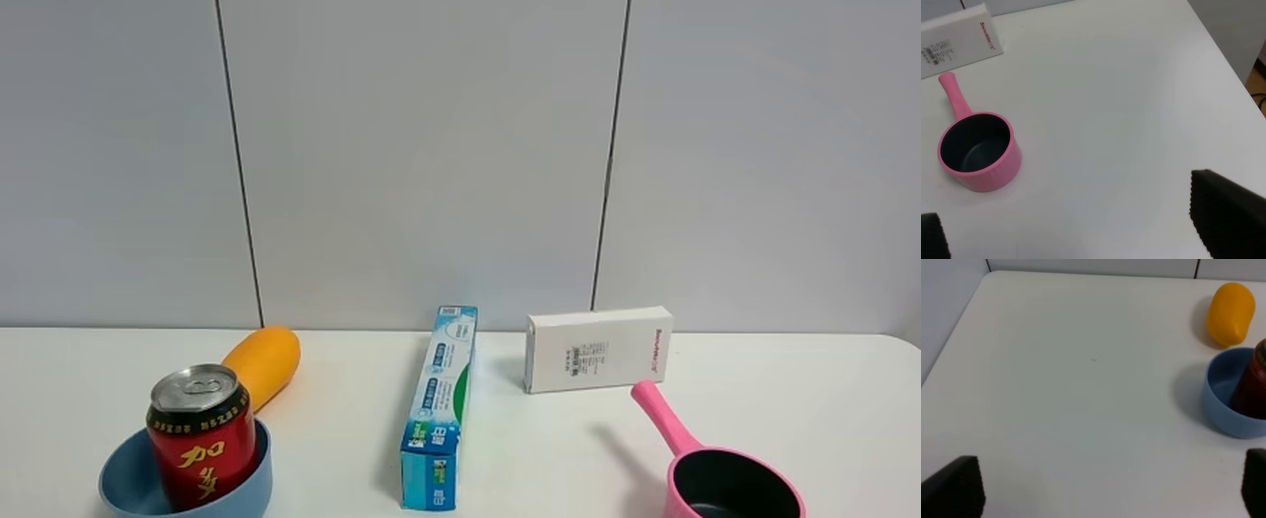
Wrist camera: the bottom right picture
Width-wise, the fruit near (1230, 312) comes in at 6.2 centimetres.
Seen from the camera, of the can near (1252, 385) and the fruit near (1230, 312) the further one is the fruit.
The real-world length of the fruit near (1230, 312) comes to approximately 10.1 centimetres.
